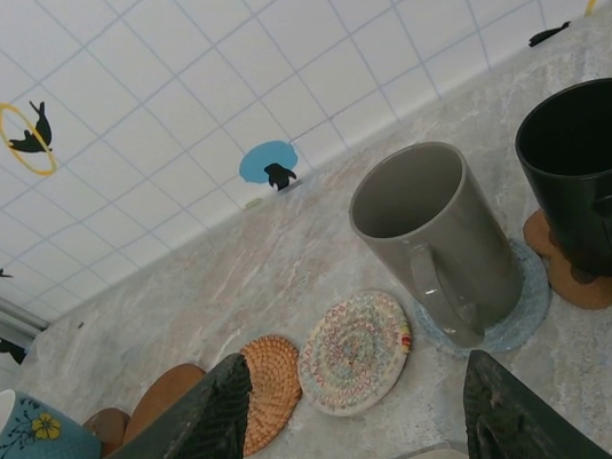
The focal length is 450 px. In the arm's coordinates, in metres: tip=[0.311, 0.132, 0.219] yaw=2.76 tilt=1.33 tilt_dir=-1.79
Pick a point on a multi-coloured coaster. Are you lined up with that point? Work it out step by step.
Multi-coloured coaster: pixel (356, 350)
Going straight down, the gripper lands: below the picture
Offset right in the picture ≈ -0.128 m
Offset up in the picture ≈ 0.145 m
Picture right, in the arm's axes = (cos(yaw), sin(yaw)) = (cos(2.76), sin(2.76)) = (-0.928, 0.372)
Picture up, in the arm's axes = (-sin(yaw), cos(yaw)) = (-0.372, -0.928)
Move = offset right · picture right + offset up · picture up = -0.128 · (-0.928, 0.372) + 0.145 · (-0.372, -0.928) = (0.065, -0.182) m
Goal = tip + move = (0.311, 0.132) + (0.065, -0.182) = (0.376, -0.050) m
Distance to move = √(0.065² + (-0.182)²) = 0.193 m
Lined up (within 0.02 m)? 0.193 ≥ 0.02, so no
